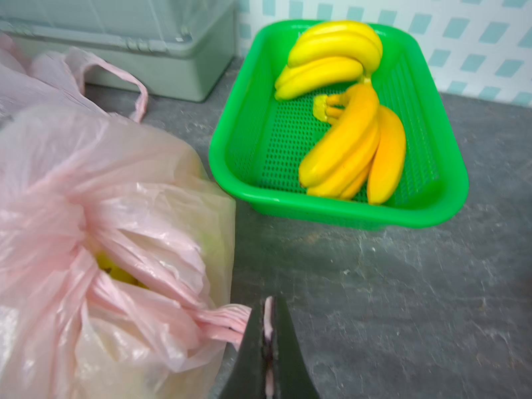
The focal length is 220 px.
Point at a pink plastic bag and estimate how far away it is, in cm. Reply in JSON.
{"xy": [75, 178], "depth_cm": 12.5}
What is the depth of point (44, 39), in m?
0.406
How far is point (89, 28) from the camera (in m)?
0.378
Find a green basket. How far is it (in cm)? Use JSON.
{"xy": [268, 132], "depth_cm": 39.7}
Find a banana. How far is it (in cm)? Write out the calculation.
Location: (385, 173)
Endpoints: (375, 154), (404, 158)
Apparent size = √((404 - 375)² + (158 - 154)²) = 29 px
Physical size ≈ 3.6 cm
Depth = focal length × physical size / apparent size = 220 × 3.6 / 29 = 27.3 cm
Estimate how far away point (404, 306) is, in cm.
25.0
